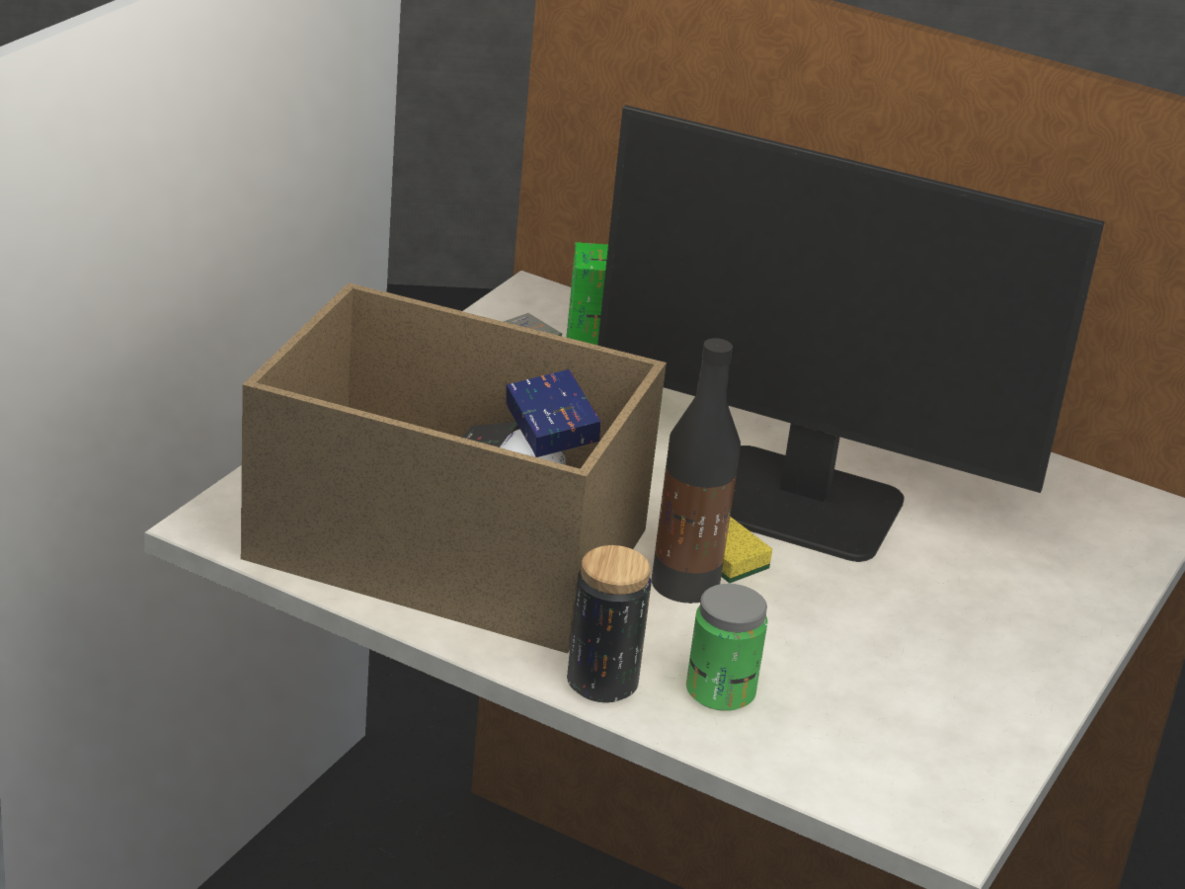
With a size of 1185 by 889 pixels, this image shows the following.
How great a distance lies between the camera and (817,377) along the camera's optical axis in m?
2.525

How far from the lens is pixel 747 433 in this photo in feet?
9.018

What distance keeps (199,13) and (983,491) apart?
3.578 feet

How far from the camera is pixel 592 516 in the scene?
7.479 feet

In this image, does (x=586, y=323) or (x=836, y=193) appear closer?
(x=836, y=193)

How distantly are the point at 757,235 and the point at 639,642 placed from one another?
0.508 metres

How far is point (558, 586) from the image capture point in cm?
229.2

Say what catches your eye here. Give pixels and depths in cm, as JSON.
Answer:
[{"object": "jar", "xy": [727, 647], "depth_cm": 222.2}]

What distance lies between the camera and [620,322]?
101.98 inches

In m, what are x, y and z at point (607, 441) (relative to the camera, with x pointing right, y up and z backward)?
(0.016, 0.004, -2.277)

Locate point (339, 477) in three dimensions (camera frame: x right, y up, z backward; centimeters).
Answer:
(-26.4, -3.5, -232.2)

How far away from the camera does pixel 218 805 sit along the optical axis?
3.293 meters

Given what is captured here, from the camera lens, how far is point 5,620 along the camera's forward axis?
105.07 inches

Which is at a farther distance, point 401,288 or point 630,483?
point 401,288

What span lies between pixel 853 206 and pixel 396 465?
0.572 meters

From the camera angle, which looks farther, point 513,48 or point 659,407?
point 513,48

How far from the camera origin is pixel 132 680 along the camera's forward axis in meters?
2.967

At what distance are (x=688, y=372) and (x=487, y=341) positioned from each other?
0.834 ft
